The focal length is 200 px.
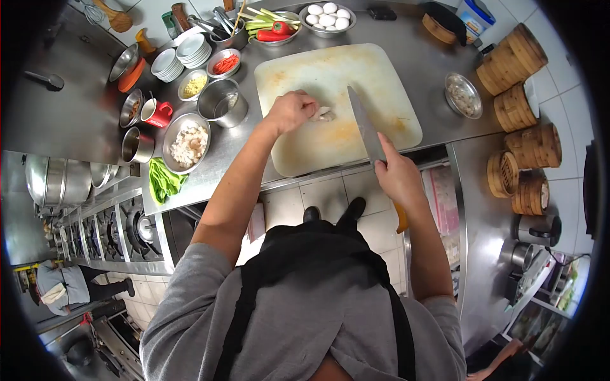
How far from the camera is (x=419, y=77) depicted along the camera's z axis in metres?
0.497

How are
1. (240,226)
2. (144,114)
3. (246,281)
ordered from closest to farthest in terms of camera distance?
(246,281) → (240,226) → (144,114)

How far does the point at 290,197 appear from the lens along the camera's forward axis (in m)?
1.331

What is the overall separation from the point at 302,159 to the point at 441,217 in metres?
0.649

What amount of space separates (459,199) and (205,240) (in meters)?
0.675

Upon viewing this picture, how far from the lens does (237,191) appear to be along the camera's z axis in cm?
31.1

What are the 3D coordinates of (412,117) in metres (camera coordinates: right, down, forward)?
(0.294, -0.191, 0.431)

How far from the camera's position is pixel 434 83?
506mm

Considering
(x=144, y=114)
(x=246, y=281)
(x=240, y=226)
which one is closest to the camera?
(x=246, y=281)

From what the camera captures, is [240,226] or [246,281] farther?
[240,226]

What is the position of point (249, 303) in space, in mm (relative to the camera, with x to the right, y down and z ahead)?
(-59, 132, 193)

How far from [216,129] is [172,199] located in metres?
0.254

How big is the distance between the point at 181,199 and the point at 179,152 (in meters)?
0.140

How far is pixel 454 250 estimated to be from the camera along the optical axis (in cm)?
65.7

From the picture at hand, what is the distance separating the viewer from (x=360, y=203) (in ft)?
4.281

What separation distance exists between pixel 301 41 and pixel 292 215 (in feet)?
3.437

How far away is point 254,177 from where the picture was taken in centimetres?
34.0

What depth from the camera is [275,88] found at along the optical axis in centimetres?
46.0

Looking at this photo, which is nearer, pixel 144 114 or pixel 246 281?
pixel 246 281

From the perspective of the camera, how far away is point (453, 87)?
0.440 meters

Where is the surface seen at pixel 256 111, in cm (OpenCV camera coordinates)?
(-12.7, -21.9, 51.1)

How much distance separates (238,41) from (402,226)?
69.0cm
